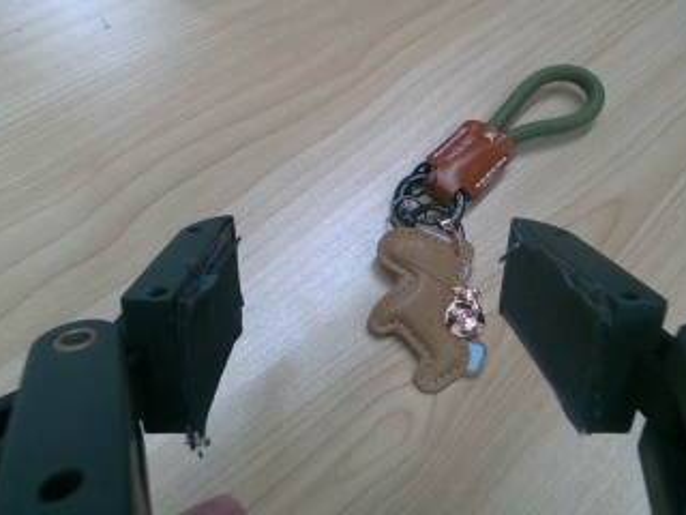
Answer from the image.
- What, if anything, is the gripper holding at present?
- The gripper is not holding anything.
- which one closer to camera, the keychain at (431,307) or the point at (337,112)?
- The keychain at (431,307)
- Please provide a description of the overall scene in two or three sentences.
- A keychain lies on a light wood-grain surface, with two dark gripper jaws visible on either side of the lower part of the image. The keychain has a green cord loop, a reddish-brown sleeve, dark metal rings and a tan, animal-shaped charm with a shiny ornament and a light blue patch. A small part of what appears to be a fingertip is visible at the bottom edge.
- What is the depth value of the worktop at (50,129)? Roughly is fine.
- 187 mm
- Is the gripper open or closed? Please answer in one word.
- Open
